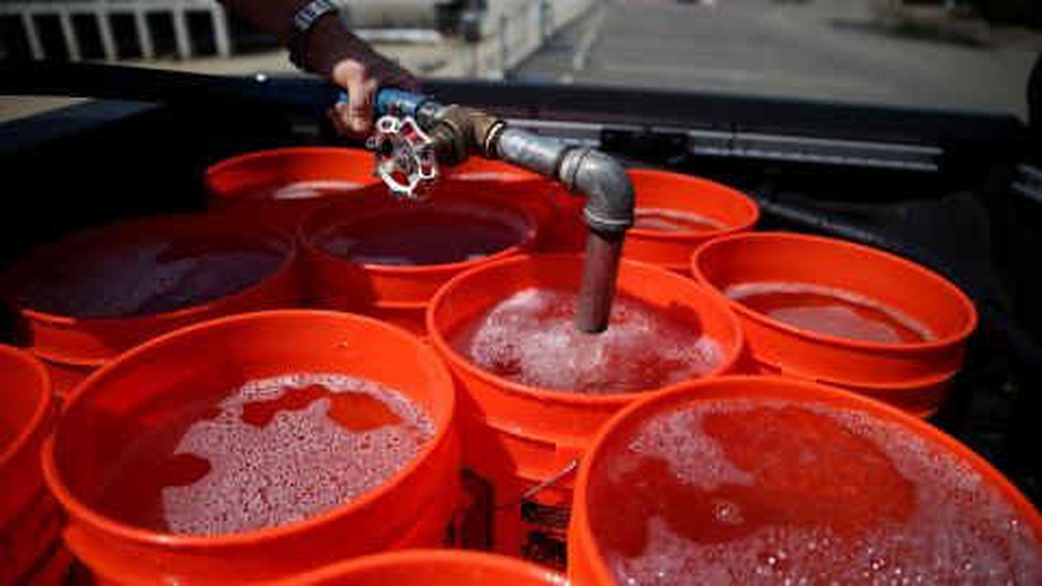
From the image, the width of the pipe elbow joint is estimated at 5.5 cm.
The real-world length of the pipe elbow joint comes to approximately 9.0 cm.
